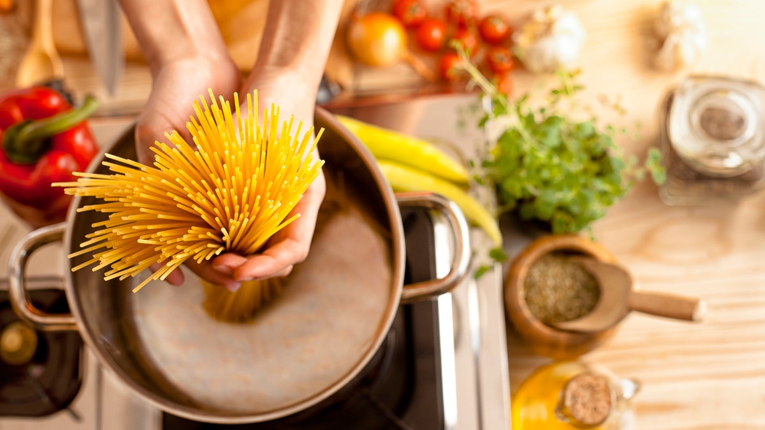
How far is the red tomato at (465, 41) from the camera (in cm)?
73.3
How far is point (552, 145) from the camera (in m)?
0.570
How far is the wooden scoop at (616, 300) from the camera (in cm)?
54.9
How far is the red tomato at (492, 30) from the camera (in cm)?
72.7
